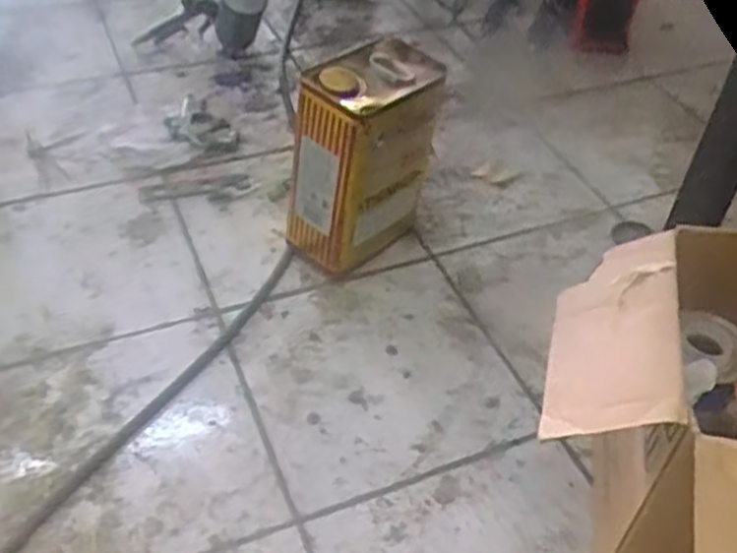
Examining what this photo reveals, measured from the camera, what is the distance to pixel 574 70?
147.9 cm

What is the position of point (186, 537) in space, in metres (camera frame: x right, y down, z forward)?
(-0.177, 0.253, 0.750)

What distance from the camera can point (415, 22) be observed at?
5.463ft

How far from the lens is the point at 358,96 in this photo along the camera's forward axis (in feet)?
2.905

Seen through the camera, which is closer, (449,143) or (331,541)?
(331,541)

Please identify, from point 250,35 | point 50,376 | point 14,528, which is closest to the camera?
point 14,528

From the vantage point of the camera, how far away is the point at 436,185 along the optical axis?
4.002ft

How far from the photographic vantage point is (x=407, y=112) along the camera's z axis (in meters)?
0.922

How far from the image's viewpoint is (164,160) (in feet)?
4.050

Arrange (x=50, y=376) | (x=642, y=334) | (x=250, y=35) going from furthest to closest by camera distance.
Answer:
(x=250, y=35), (x=50, y=376), (x=642, y=334)

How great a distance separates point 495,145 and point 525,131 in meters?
0.079

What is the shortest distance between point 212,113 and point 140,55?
175mm

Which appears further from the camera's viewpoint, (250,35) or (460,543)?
(250,35)

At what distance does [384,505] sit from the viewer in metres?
0.787

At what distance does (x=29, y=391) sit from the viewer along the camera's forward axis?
0.868 metres

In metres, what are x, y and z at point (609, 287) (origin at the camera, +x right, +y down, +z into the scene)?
(0.211, 0.010, 0.676)

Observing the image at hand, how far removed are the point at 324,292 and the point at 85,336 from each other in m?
0.302

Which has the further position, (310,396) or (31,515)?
(310,396)

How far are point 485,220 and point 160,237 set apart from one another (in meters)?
0.479

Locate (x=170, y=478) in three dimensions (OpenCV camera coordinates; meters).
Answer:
(-0.204, 0.209, 0.798)

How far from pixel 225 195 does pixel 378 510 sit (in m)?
0.579

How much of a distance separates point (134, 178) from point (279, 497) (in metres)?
0.632

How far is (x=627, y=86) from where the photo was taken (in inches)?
57.44
